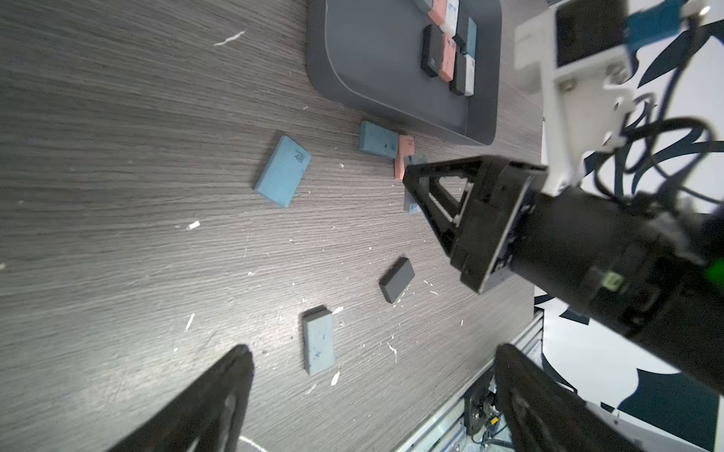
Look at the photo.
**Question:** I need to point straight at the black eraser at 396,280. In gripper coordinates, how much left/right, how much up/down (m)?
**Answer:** The in-plane displacement from the gripper axis to the black eraser at 396,280 amounts to 0.031 meters right and 0.093 meters down.

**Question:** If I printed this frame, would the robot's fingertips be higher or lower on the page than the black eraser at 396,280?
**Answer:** The robot's fingertips are lower in the frame.

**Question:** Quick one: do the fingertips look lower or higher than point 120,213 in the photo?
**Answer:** In the photo, the fingertips appear lower than point 120,213.

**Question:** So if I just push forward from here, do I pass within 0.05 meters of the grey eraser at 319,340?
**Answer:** No.

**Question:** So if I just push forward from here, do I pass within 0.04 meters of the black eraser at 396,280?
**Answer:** No.

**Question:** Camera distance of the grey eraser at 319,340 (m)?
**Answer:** In this image, the depth of the grey eraser at 319,340 is roughly 0.214 meters.

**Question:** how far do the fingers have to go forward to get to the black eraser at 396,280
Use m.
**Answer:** Along the tool axis, the black eraser at 396,280 sits beyond the tool tip by 0.155 meters.

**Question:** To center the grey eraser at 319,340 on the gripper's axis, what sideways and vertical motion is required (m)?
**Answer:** In gripper coordinates, pointing the fingers straight at the grey eraser at 319,340 calls for a shift of 0.041 meters left and 0.096 meters down.

